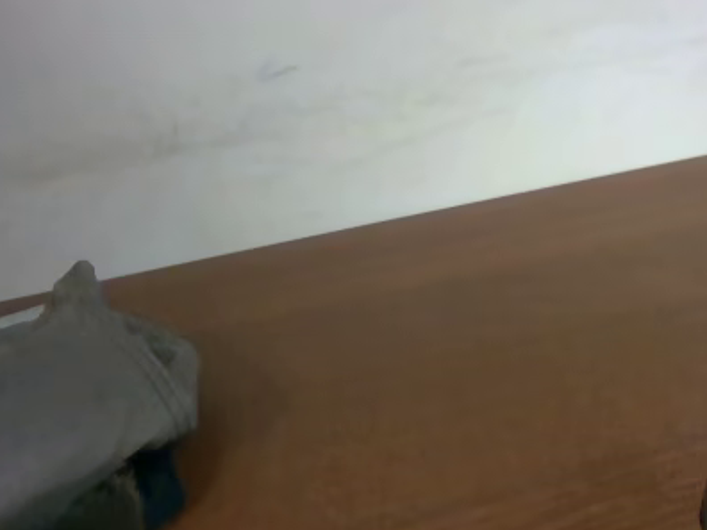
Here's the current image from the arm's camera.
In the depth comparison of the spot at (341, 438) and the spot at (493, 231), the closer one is the spot at (341, 438).
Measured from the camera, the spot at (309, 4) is fifty-four centimetres away.
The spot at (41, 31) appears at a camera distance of fifty-five centimetres.
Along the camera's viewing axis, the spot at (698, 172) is fifty-seven centimetres out.
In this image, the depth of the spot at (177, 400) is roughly thirty-three centimetres.
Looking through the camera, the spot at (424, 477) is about thirty-one centimetres away.
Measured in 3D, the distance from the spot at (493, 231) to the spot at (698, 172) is twenty-four centimetres.
